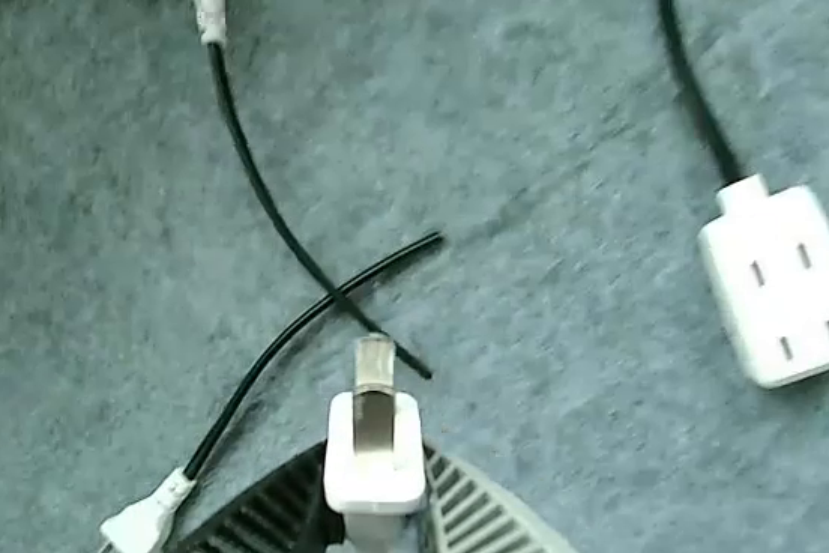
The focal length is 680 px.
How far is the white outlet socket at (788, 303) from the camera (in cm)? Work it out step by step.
True size ≈ 5.7 cm
Opposite edges: (741, 180), (816, 374)
Size in the image = √((816 − 741)² + (374 − 180)²) = 208 px
Distance from the camera = focal length × true size ÷ size in the image = 680 × 5.7 ÷ 208 = 18.6 cm
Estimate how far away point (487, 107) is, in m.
0.211
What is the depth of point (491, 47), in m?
0.208
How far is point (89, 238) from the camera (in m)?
0.252
